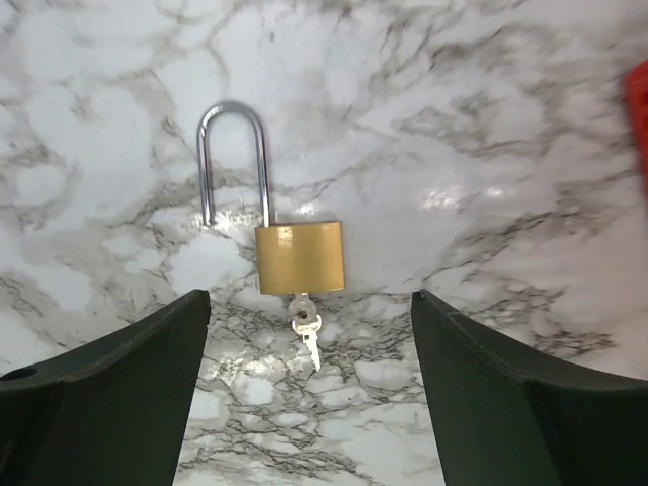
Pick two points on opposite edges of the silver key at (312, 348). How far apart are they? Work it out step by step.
Real size: about 3.5 cm
Edges: (307, 324), (317, 370)
Size in the image = sqrt((317 - 307)^2 + (370 - 324)^2) = 47 px
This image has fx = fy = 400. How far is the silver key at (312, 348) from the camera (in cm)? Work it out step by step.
Depth = focal length * real size / size in the image = 400 * 3.5 / 47 = 29.8 cm
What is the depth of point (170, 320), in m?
0.113
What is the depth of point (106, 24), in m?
0.256
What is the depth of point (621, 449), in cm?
4.8
